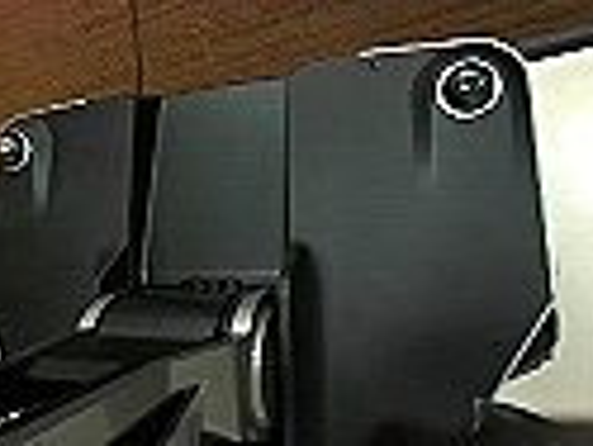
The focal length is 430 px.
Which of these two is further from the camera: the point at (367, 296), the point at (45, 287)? the point at (45, 287)
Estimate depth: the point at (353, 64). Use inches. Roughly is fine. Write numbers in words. seventeen inches
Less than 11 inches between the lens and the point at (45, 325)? no
